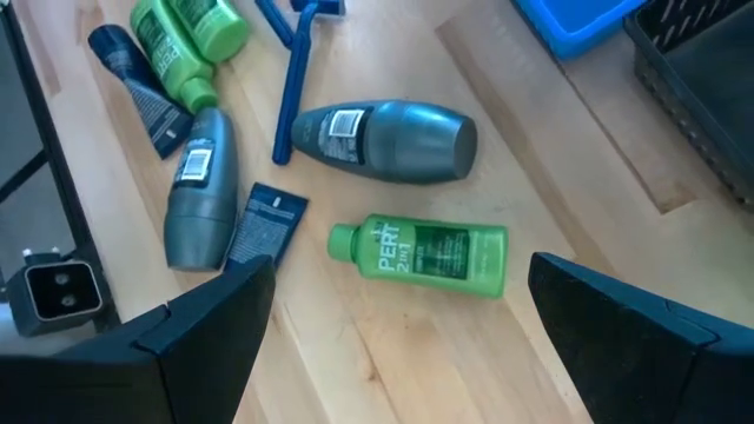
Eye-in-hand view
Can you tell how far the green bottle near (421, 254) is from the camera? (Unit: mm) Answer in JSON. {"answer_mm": 201}
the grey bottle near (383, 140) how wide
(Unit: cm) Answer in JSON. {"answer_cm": 4.2}
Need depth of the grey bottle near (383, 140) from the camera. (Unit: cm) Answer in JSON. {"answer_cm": 19.8}
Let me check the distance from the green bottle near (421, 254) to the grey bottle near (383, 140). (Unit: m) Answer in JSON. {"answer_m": 0.062}
